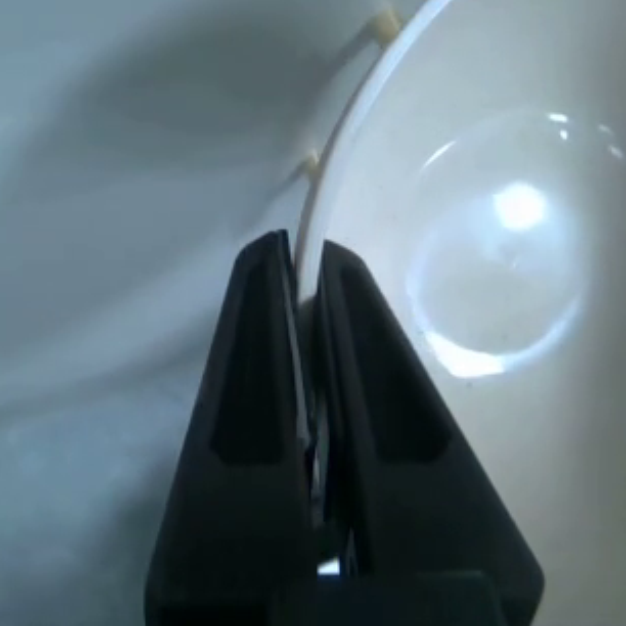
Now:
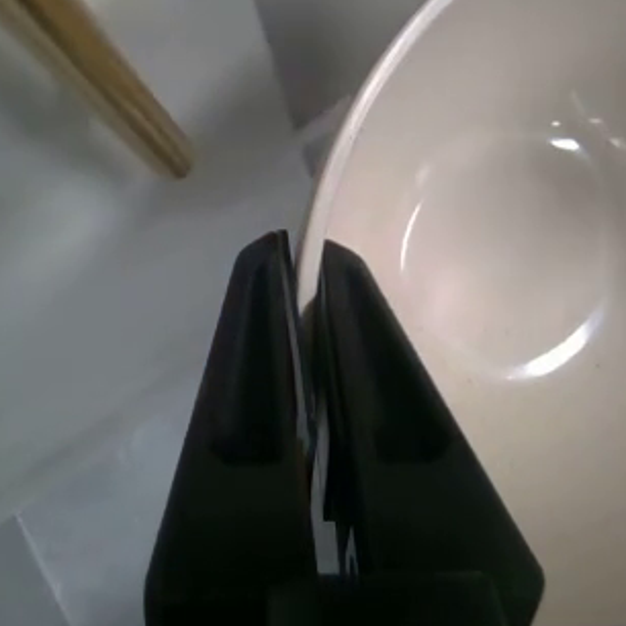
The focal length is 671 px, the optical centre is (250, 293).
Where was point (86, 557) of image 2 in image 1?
out of view
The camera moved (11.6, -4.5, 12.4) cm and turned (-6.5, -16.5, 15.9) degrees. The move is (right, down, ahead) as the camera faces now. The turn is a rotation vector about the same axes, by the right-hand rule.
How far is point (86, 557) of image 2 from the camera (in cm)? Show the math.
Same point in image 1: out of view, so can't triangulate
Estimated depth ≈ 72.6 cm
